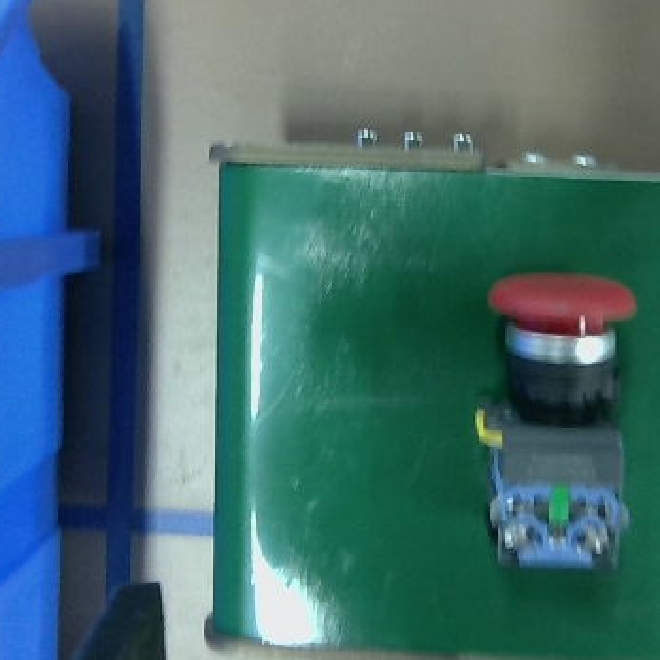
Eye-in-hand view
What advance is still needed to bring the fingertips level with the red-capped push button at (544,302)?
about 9.3cm
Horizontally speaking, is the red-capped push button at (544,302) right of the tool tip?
yes
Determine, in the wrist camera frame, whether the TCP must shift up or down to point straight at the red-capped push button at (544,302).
up
